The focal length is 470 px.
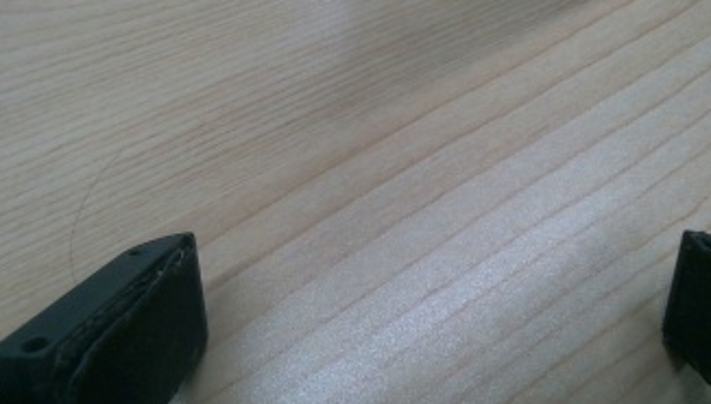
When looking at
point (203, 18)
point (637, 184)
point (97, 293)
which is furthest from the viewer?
point (203, 18)

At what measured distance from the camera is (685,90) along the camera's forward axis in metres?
0.121

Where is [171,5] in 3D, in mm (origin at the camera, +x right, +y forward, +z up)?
(-54, 144, 58)

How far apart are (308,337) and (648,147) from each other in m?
0.094

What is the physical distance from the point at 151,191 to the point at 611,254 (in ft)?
0.351

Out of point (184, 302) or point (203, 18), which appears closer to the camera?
point (184, 302)

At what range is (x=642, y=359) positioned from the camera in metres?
0.091

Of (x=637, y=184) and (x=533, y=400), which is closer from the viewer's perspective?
(x=533, y=400)

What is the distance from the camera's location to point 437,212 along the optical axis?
0.108 metres

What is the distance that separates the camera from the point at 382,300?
0.327 feet

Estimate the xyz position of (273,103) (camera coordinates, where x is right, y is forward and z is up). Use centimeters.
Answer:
(-2.1, 12.5, 2.5)

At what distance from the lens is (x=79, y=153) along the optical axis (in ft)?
0.396

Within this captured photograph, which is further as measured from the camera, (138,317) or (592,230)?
(592,230)

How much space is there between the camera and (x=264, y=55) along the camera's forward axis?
0.133m

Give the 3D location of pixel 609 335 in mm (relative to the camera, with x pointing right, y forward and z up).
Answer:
(53, 94, -28)

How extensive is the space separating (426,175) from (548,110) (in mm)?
38

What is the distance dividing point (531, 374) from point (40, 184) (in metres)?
0.120

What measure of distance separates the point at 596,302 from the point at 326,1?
110 millimetres

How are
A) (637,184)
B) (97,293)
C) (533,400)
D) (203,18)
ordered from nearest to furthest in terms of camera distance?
(97,293)
(533,400)
(637,184)
(203,18)

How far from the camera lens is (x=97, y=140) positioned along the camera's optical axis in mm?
122

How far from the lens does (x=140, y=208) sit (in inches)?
4.43

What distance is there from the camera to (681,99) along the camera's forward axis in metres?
0.120

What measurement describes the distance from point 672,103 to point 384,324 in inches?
3.73
